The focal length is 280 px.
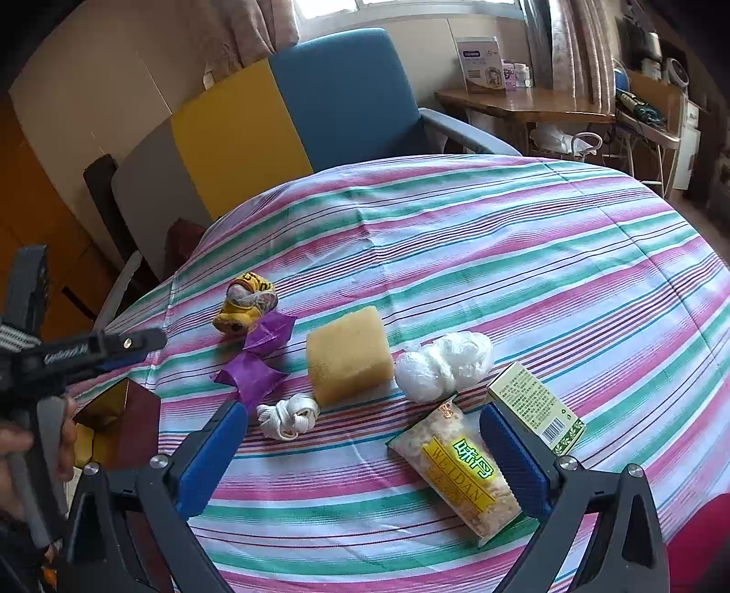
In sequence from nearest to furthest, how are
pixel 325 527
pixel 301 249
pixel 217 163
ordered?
pixel 325 527 < pixel 301 249 < pixel 217 163

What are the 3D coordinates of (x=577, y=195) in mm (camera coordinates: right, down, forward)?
(311, -179, 289)

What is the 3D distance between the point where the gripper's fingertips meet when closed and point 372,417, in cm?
8.8

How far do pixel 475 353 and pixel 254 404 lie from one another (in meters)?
0.181

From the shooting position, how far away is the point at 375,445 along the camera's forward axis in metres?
0.193

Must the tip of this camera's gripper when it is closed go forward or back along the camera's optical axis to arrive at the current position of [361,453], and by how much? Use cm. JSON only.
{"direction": "forward", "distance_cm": 6.2}

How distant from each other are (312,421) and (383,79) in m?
0.889

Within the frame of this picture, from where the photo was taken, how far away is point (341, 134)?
2.298ft

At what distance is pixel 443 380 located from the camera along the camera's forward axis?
0.178m

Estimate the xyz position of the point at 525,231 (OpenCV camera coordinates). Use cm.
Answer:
(18.8, -10.1, 27.4)

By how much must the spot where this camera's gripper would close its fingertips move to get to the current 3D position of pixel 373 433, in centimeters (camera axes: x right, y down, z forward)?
(0.7, 5.0, 7.0)

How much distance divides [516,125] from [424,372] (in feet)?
2.531

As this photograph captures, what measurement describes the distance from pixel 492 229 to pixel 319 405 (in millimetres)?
265

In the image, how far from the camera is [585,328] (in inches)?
7.50

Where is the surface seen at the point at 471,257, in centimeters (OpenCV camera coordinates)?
(11.2, -6.4, 27.2)

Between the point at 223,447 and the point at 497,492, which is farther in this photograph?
the point at 497,492

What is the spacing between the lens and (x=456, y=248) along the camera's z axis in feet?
0.940

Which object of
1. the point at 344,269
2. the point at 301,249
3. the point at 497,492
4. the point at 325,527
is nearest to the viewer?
the point at 497,492

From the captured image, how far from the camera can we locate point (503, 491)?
0.125 meters

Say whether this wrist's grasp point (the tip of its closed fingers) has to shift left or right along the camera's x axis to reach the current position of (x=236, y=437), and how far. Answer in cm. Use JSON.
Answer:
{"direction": "left", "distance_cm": 5.4}

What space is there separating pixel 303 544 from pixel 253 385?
0.138 meters

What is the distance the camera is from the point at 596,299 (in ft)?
0.659

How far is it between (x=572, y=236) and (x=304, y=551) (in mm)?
406

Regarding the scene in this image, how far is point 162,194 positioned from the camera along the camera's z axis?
718 mm

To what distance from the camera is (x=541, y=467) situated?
0.064m

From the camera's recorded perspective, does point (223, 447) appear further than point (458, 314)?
No

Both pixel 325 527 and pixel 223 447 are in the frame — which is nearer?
pixel 223 447
